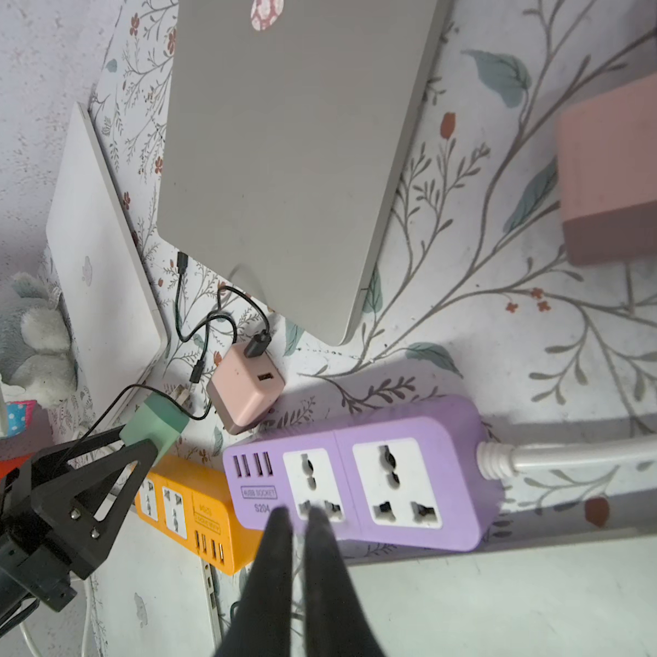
Q1. Is the purple power strip @ <402, 422> further left than the gripper is?
Options: Yes | No
A1. No

Q2. If the end effector travels 3.5cm straight along where it's pointed, does it stop short of the purple power strip @ <402, 422>?
Options: No | Yes
A2. Yes

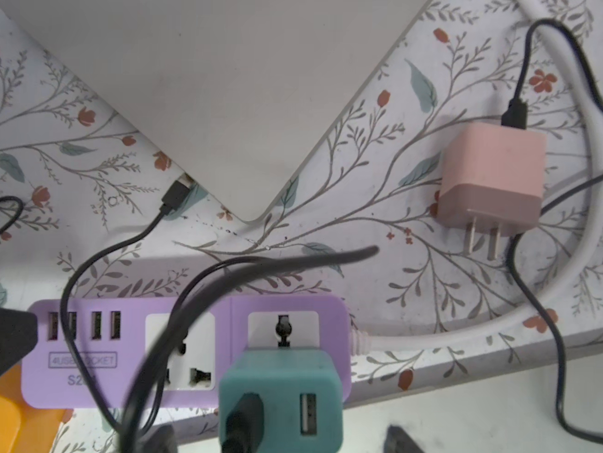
Q3. Is the purple power strip @ <53, 387> further left than the gripper is?
Options: Yes | No
A3. Yes

Q4. If the end effector travels 2cm straight along where it's pointed, does it stop short of the purple power strip @ <53, 387>?
Options: No | Yes
A4. Yes

